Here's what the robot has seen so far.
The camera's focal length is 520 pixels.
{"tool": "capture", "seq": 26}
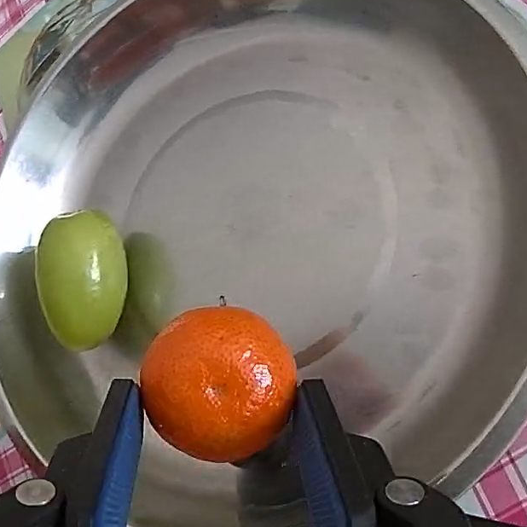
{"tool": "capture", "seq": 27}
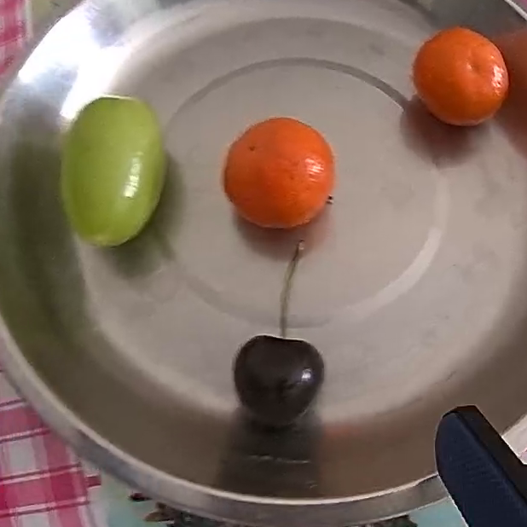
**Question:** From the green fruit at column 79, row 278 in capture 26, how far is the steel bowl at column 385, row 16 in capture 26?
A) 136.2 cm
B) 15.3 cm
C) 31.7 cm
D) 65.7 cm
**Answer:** B) 15.3 cm

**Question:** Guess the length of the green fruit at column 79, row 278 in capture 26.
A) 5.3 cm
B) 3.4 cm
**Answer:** A) 5.3 cm

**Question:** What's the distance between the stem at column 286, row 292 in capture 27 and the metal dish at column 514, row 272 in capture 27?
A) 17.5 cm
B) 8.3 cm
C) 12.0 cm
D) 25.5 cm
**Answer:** B) 8.3 cm

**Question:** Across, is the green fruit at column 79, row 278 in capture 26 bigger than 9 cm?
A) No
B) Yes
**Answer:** A) No

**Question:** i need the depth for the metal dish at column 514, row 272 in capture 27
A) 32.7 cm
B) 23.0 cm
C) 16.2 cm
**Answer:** C) 16.2 cm

